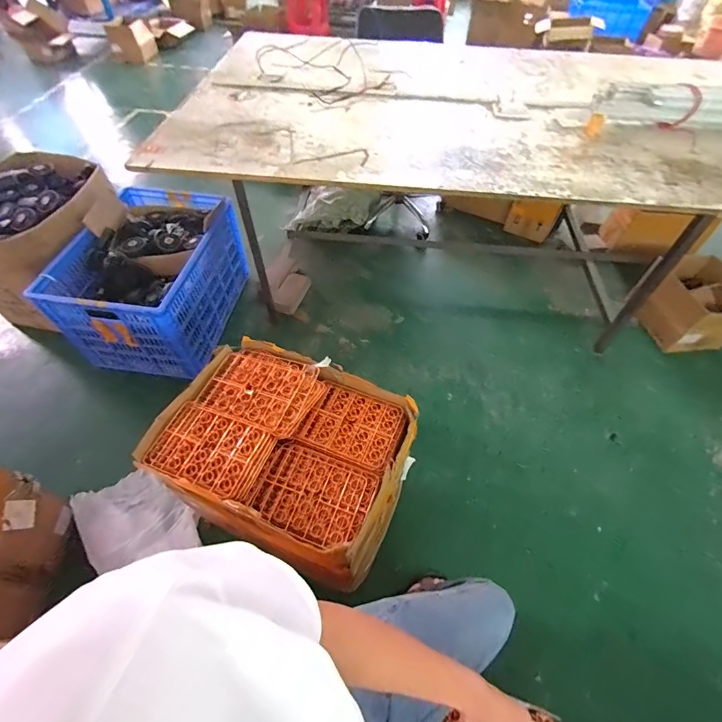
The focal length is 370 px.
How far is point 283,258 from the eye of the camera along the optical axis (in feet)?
5.371

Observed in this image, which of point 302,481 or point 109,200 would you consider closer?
point 302,481

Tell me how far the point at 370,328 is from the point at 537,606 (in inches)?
42.69

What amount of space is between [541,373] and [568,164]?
727 mm

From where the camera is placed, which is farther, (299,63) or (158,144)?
(299,63)

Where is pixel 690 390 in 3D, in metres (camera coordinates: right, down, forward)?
(1.219, 0.109, 1.380)

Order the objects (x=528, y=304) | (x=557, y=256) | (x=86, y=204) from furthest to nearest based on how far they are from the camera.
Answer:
(x=557, y=256) → (x=528, y=304) → (x=86, y=204)

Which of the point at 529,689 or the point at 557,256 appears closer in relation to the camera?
the point at 529,689

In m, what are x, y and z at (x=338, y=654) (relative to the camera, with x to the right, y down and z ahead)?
(-0.024, 0.322, 0.409)

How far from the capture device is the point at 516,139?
1.087 metres

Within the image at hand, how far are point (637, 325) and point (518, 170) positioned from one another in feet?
3.028

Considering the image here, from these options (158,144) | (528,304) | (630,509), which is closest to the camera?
(158,144)

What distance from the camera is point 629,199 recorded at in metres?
0.898

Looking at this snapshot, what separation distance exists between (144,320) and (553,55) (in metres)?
1.809

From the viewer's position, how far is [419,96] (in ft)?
4.152

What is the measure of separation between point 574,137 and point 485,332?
27.51 inches

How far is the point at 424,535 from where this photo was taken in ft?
3.811

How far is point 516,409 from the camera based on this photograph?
136.5 centimetres

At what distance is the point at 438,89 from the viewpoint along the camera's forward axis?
1.284 metres

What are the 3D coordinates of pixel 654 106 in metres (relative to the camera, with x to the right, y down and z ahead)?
(0.841, -0.730, 1.070)

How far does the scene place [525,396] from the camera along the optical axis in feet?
4.550

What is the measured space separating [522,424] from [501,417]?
0.076 m

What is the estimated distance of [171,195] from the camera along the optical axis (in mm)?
1504
